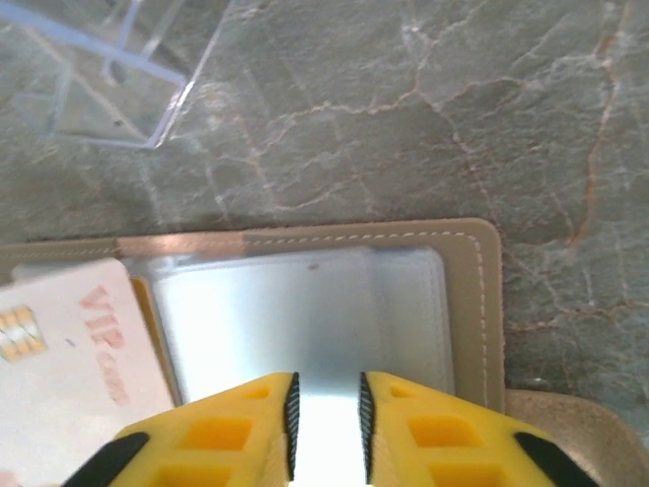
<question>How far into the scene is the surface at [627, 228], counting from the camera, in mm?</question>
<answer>73 mm</answer>
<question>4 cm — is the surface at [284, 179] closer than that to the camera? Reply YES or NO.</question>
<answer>NO</answer>
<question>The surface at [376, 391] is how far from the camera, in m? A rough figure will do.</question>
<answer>0.08 m</answer>
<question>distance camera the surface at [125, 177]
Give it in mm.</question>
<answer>111 mm</answer>
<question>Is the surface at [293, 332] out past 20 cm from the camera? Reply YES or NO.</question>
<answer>NO</answer>
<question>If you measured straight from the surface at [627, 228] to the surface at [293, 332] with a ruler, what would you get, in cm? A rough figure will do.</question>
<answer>7 cm</answer>
